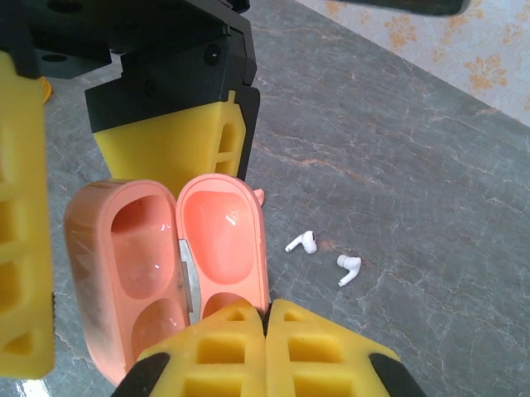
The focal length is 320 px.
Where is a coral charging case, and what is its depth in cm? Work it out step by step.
Location: (124, 265)
Edge pixels: (76, 289), (265, 251)
Apparent span = √((265 - 76)² + (289 - 251)²) = 193 px
Physical span ≈ 4.8 cm
Distance = focal length · physical span / apparent span = 320 · 4.8 / 193 = 8.0 cm
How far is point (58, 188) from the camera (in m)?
0.375
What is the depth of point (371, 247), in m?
0.336
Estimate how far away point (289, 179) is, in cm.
38.5
